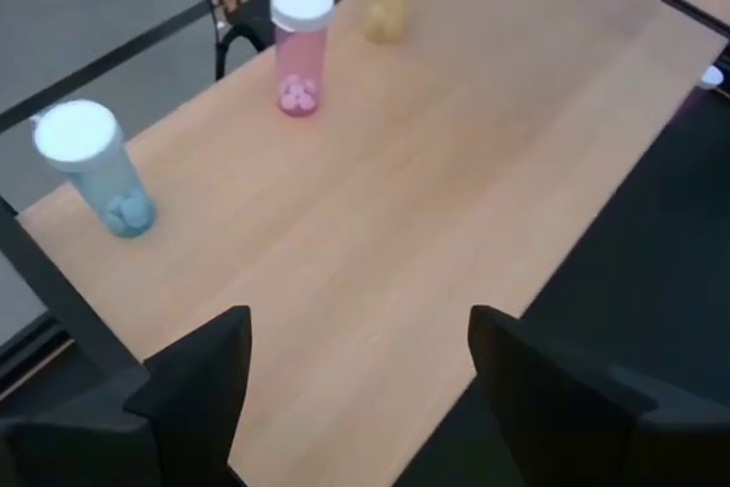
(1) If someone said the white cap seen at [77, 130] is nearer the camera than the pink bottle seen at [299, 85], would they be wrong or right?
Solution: right
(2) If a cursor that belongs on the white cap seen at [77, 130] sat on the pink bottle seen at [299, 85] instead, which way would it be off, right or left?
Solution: right
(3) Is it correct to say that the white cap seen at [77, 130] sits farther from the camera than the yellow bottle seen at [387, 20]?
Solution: no
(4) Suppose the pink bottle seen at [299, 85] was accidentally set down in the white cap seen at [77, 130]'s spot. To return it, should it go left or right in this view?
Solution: right
